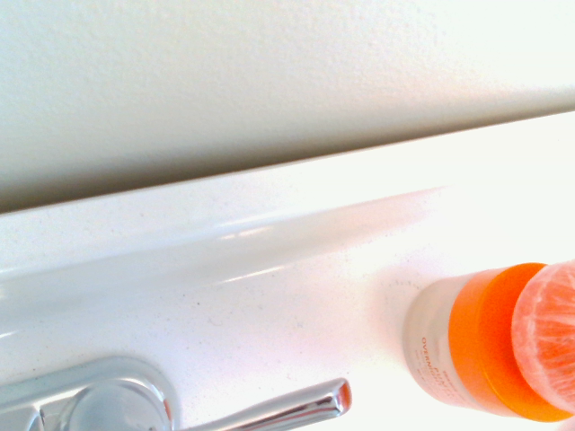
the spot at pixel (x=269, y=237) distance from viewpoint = 23.7 cm
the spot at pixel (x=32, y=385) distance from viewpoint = 20.2 cm
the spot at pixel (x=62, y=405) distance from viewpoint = 20.0 cm
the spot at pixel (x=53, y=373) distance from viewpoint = 20.6 cm
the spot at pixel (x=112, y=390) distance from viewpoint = 20.5 cm
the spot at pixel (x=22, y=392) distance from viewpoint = 20.0 cm
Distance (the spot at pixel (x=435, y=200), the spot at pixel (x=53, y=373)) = 18.5 cm
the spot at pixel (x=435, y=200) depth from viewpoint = 27.0 cm
